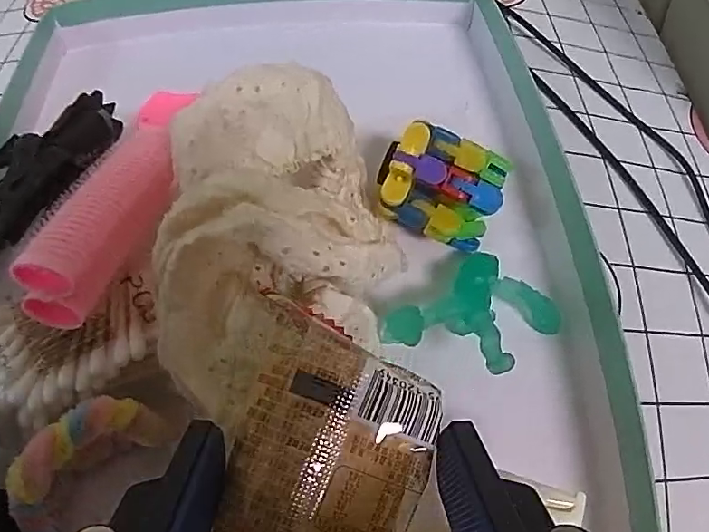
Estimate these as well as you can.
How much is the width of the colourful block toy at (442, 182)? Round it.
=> I'd estimate 0.04 metres.
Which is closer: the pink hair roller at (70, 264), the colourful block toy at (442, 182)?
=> The pink hair roller, I think.
